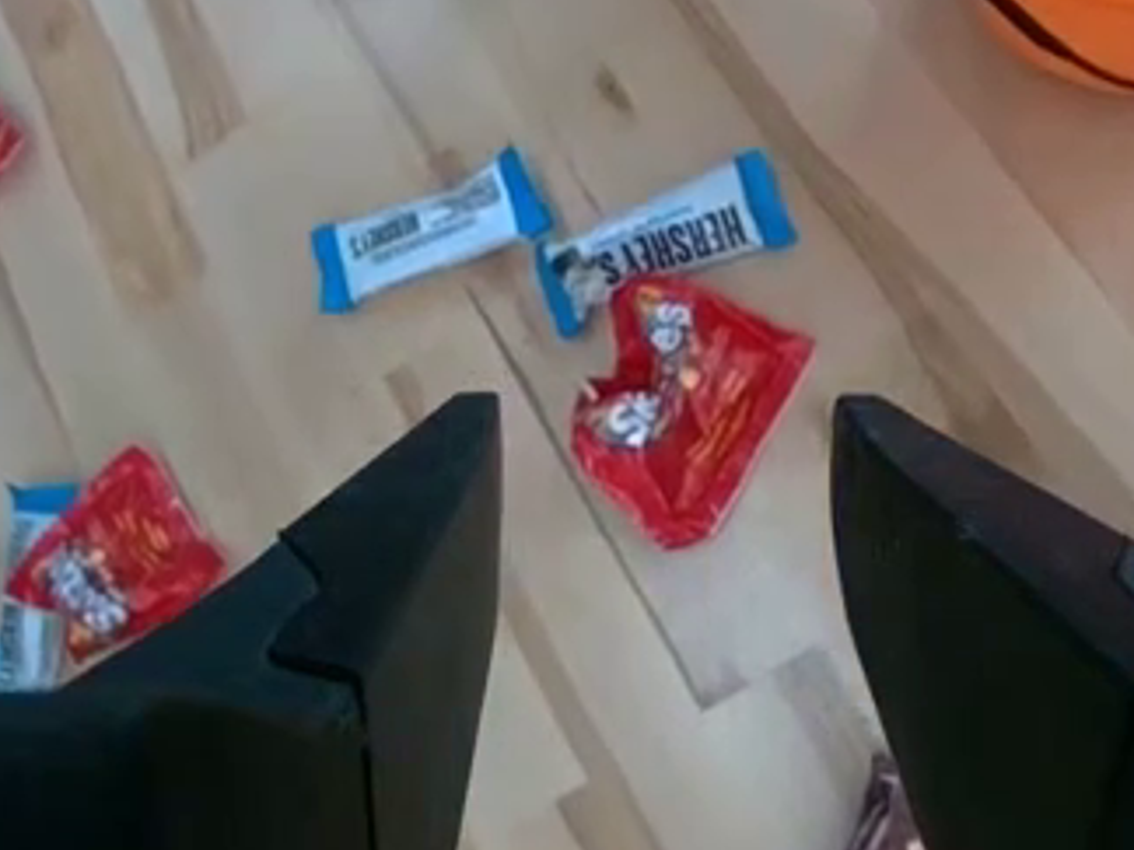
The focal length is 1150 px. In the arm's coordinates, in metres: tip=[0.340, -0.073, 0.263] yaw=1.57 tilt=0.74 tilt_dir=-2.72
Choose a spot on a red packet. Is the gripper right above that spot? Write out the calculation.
Red packet: at (680, 414)
Going straight down, the gripper lands at: (929, 571)
Offset right in the picture ≈ -0.071 m
Offset up in the picture ≈ 0.049 m
Picture right, in the arm's axes = (cos(yaw), sin(yaw)) = (cos(1.57), sin(1.57)) = (0.001, 1.000)
Picture up, in the arm's axes = (-sin(yaw), cos(yaw)) = (-1.000, 0.001)
Move = offset right × picture right + offset up × picture up = -0.071 × (0.001, 1.000) + 0.049 × (-1.000, 0.001) = (-0.049, -0.071) m
Target = tip + move = (0.340, -0.073) + (-0.049, -0.071) = (0.291, -0.144) m
Length of the move = √((-0.049)² + (-0.071)²) = 0.086 m
Lined up (within 0.02 m)? 0.086 ≥ 0.02, so no
